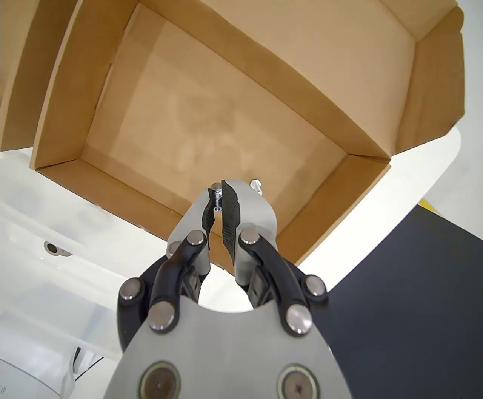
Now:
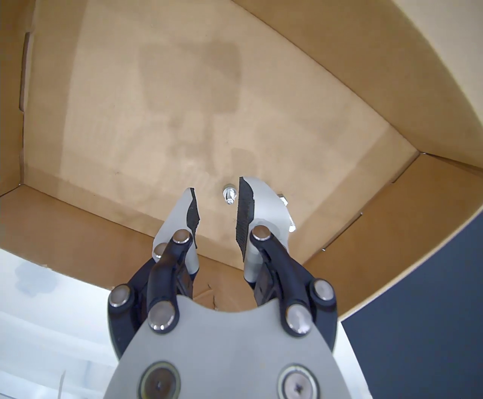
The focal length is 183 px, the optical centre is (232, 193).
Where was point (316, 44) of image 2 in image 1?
[273, 88]
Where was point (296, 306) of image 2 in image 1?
on the gripper
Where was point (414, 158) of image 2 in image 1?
[345, 157]
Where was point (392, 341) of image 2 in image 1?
[374, 357]
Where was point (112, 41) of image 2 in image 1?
[162, 77]
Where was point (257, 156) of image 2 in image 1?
[241, 151]
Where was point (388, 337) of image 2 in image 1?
[371, 352]
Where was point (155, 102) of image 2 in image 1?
[182, 113]
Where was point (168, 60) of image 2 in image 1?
[192, 91]
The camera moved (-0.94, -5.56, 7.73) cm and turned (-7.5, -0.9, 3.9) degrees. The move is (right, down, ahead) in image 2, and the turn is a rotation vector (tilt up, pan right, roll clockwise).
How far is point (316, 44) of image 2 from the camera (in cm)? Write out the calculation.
In image 1: (273, 88)
Lens distortion: too large to triangulate
Depth ≈ 10.0 cm
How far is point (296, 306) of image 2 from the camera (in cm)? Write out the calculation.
In image 1: it moves with the camera, so can't triangulate
Depth ≈ 5.8 cm
